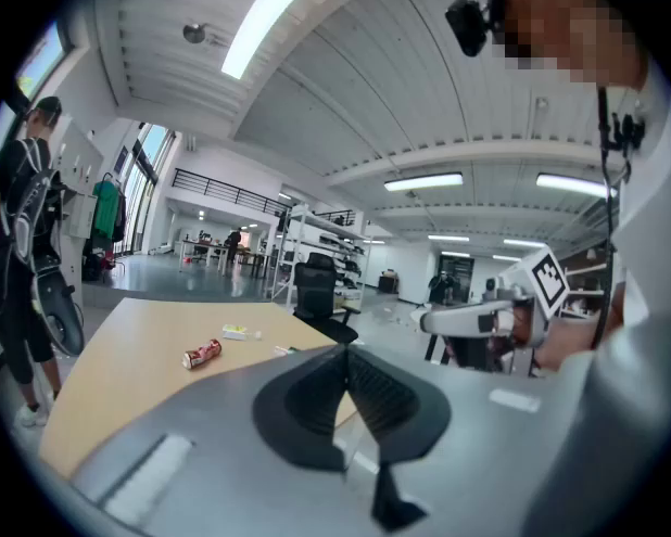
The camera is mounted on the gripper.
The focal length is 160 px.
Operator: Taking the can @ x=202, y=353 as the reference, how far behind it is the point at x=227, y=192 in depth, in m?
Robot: Roughly 5.16 metres
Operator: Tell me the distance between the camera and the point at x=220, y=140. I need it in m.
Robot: Roughly 1.67 metres
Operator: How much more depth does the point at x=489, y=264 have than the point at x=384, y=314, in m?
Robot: Roughly 0.65 metres
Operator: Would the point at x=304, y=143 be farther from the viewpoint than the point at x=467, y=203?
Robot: No
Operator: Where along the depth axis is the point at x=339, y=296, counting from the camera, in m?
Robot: Roughly 3.21 metres
